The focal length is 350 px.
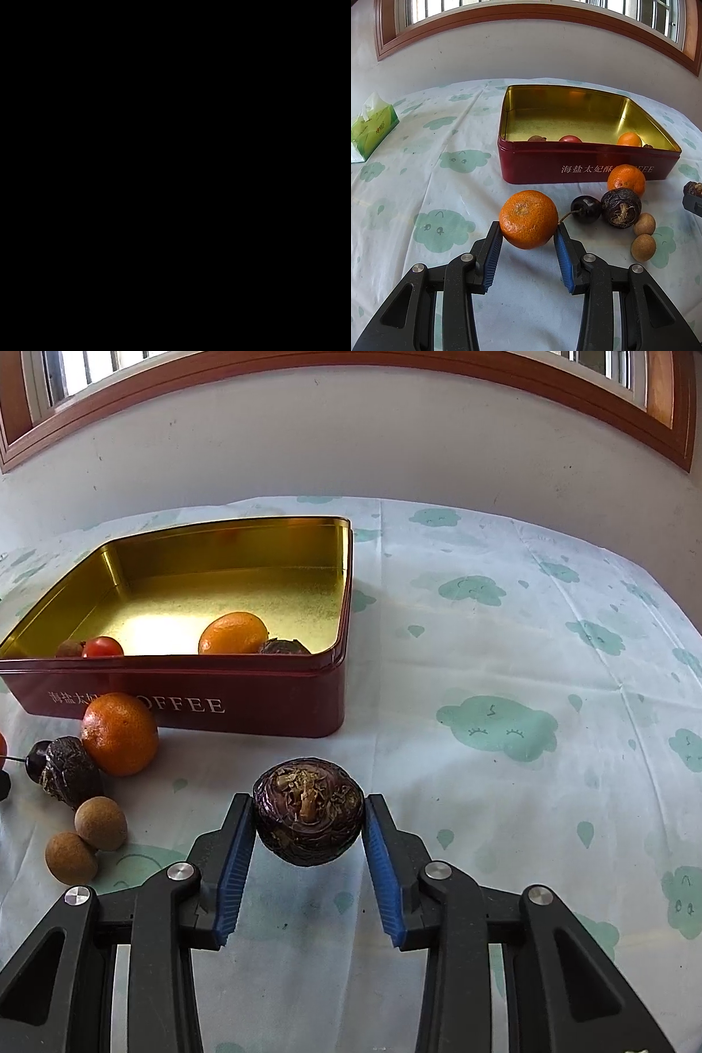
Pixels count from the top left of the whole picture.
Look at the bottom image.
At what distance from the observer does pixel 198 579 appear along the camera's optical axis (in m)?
0.28

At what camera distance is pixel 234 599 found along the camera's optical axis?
25.7cm

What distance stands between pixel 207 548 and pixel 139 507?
491mm

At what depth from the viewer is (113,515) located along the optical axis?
56.1 centimetres

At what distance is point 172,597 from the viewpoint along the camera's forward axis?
26.3 centimetres

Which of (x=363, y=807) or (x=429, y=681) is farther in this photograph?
(x=429, y=681)

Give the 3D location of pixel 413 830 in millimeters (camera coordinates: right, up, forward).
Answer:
(27, -54, 142)

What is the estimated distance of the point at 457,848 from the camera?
137 millimetres

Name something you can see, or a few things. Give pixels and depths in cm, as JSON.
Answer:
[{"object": "wrinkled dark passion fruit", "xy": [309, 820], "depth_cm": 10.3}]

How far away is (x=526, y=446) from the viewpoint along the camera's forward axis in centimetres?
41.8

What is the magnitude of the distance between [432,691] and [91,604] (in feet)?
0.98

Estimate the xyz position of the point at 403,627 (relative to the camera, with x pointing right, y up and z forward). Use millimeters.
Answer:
(36, 50, 236)

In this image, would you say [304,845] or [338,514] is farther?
[338,514]

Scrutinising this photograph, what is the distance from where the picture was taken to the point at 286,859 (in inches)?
4.29

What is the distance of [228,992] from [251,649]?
16.3 cm

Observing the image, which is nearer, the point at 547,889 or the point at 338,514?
the point at 547,889

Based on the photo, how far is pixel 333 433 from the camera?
1.492ft

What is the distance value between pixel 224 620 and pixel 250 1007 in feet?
0.61
